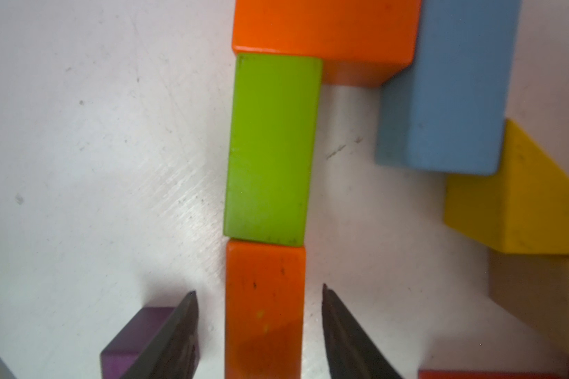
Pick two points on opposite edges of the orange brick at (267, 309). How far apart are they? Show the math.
Actual span ≈ 2.9 cm
Edge pixels: (226, 309), (303, 310)
Span in the image = √((303 - 226)² + (310 - 309)²) = 77 px
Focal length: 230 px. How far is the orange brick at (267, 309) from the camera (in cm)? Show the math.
Distance from the camera = focal length · actual span / span in the image = 230 · 2.9 / 77 = 8.7 cm
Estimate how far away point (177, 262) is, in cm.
12.1
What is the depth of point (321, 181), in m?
0.111
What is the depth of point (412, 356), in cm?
11.3
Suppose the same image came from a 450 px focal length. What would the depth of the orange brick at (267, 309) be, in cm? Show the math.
Distance from the camera = focal length · actual span / span in the image = 450 · 2.9 / 77 = 16.9 cm
